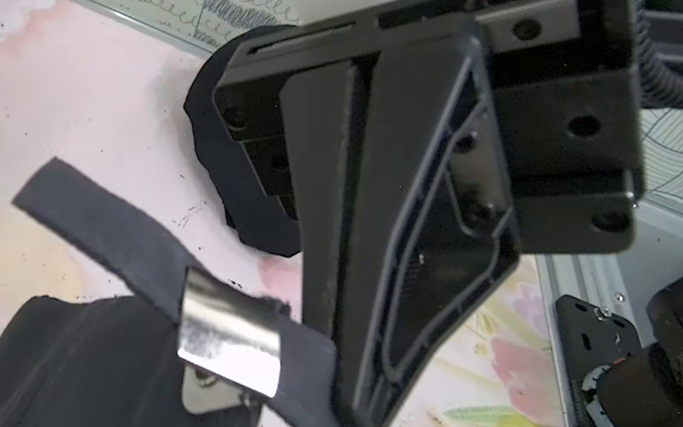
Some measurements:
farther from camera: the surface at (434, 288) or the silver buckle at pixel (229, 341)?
Between the surface at (434, 288) and the silver buckle at pixel (229, 341), the one lying at greater depth is the surface at (434, 288).
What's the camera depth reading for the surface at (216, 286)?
Relative to the camera, the surface at (216, 286) sits at a depth of 0.102 m.
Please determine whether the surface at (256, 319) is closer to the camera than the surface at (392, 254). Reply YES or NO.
YES.
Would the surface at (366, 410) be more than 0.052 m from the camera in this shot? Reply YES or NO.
YES.
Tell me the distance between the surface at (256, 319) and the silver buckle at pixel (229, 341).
As the crow flies, the surface at (256, 319) to the silver buckle at pixel (229, 341) is 0.007 m.
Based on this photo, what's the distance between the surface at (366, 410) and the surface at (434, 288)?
From the surface at (366, 410) to the surface at (434, 288) it is 0.046 m.
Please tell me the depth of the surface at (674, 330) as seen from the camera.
In camera coordinates, the surface at (674, 330) has a depth of 0.461 m.
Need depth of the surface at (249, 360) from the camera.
The camera's distance to the surface at (249, 360) comes out to 0.098 m.
